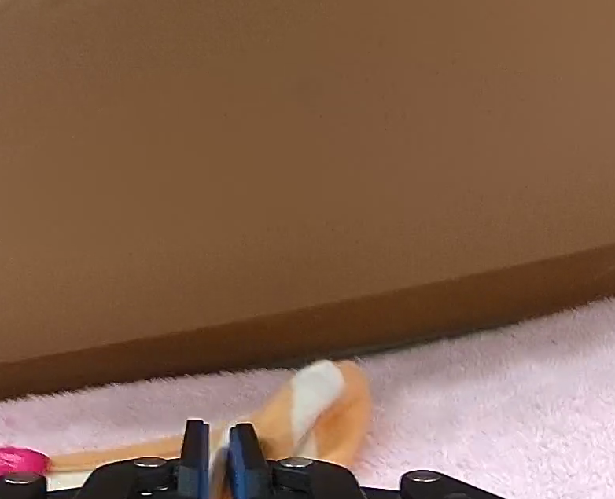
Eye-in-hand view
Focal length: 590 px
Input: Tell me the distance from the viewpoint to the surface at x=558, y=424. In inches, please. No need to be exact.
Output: I'd say 6 inches.
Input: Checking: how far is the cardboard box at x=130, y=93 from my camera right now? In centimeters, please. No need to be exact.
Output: It's roughly 16 centimeters from the lens.
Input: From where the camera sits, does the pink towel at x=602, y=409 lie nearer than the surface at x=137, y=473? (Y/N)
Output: N.
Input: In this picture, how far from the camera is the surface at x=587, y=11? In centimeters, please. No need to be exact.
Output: About 14 centimeters from the camera.
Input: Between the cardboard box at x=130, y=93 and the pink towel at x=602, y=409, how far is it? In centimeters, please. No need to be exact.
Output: ~17 centimeters
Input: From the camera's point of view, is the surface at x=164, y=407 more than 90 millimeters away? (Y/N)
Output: Y.
